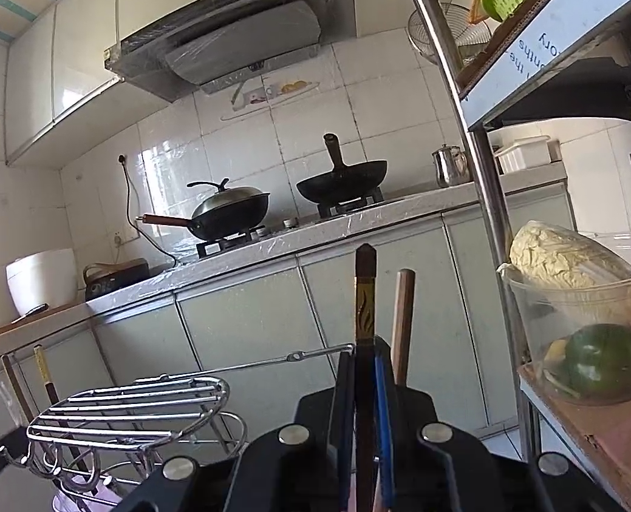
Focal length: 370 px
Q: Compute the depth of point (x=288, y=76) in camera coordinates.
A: Approximately 147.7cm
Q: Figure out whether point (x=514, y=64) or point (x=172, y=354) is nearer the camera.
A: Point (x=514, y=64)
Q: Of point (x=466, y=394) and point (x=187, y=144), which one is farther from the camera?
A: Point (x=187, y=144)
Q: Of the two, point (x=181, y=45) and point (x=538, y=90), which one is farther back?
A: Point (x=181, y=45)
